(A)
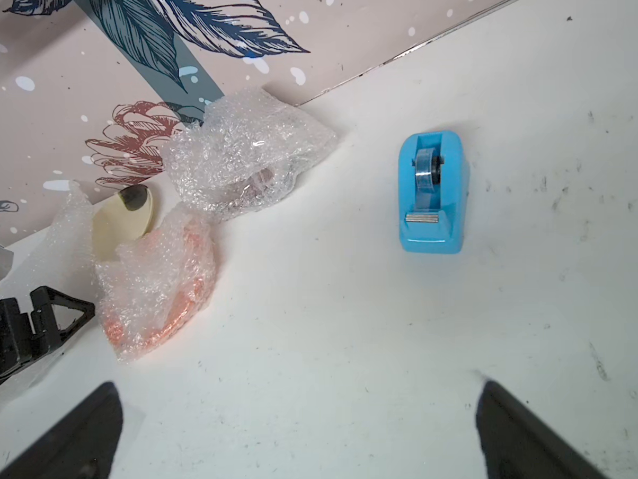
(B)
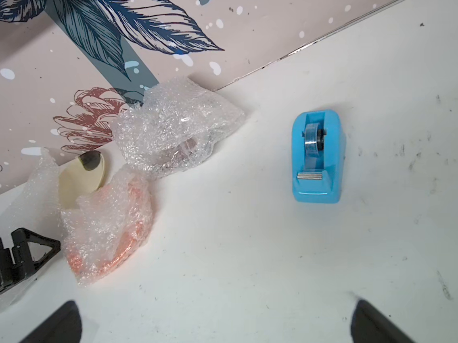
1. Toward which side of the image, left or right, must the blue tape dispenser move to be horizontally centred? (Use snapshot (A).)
left
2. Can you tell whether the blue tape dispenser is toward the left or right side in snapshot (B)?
right
